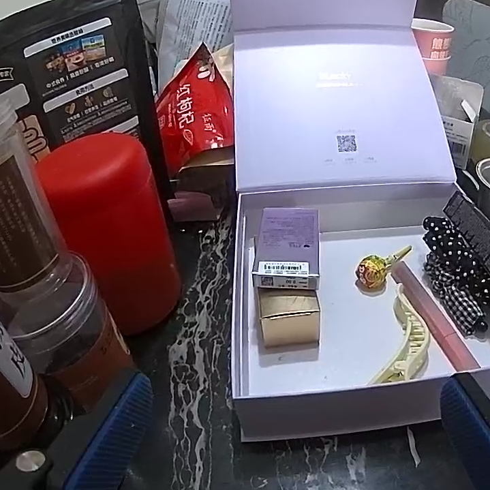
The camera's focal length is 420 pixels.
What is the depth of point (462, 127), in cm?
49.3
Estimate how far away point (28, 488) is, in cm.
6.1
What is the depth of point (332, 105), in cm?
41.7
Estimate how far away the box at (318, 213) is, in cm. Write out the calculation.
Physical span ≈ 20.3 cm
Edge pixels: (237, 213), (433, 213)
Span in the image = 433 − 237 = 196 px
Depth = focal length × physical span ÷ span in the image = 420 × 20.3 ÷ 196 = 43.5 cm
